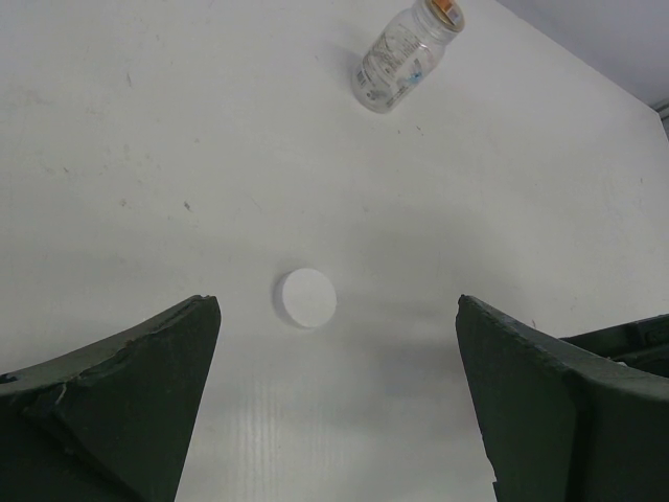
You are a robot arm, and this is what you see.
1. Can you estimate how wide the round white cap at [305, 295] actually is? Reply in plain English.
Just about 0.040 meters.
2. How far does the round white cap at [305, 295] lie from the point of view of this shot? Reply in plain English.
0.259 meters.
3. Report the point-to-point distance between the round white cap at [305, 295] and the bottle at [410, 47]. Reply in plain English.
My estimate is 0.203 meters.
